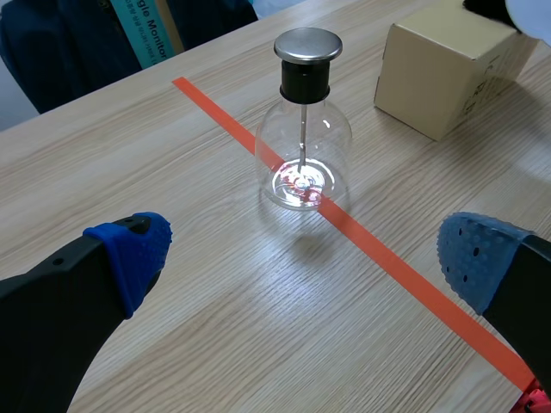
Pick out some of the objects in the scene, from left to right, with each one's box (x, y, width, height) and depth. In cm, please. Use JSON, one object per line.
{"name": "teal box", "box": [111, 0, 64, 69], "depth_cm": 54.1}
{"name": "orange tape strip", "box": [173, 77, 362, 314], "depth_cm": 25.6}
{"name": "clear glass bottle", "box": [256, 28, 96, 183], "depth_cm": 28.6}
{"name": "brown cardboard box", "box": [375, 0, 162, 140], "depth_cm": 32.7}

